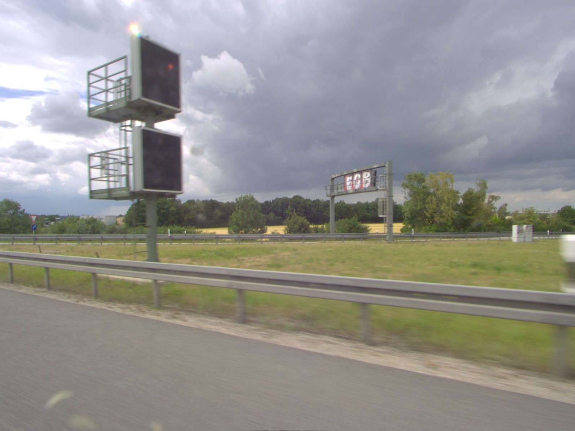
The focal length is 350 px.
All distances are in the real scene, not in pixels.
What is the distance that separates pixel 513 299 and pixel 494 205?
71.9m

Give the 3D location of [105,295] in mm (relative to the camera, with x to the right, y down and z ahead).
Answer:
(-3862, 1629, 7400)

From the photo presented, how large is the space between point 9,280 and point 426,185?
5364 centimetres

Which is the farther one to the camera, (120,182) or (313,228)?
(313,228)

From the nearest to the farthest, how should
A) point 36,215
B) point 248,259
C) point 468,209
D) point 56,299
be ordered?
point 56,299, point 248,259, point 36,215, point 468,209

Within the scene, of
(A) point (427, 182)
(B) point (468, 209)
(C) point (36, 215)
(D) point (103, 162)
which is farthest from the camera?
(B) point (468, 209)

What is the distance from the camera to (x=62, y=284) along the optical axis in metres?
9.06

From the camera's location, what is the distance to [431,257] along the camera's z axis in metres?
17.0

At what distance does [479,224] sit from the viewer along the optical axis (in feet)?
195

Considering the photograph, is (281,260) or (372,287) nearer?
(372,287)

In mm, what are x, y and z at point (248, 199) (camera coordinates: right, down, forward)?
(-5098, -1976, 46107)

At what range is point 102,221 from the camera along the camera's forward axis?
46005 mm

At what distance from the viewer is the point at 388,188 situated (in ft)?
110

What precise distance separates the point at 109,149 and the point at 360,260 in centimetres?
1075

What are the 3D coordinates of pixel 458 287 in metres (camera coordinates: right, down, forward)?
(4.43, 1.80, 9.17)

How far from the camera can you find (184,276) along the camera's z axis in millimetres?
5957

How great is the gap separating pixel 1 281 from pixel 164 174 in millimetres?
5363

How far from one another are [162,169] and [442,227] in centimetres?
5092

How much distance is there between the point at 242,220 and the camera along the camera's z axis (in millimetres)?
47872

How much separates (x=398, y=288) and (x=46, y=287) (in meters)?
8.62

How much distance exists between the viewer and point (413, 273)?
11.4 meters

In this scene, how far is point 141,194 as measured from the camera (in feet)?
31.4
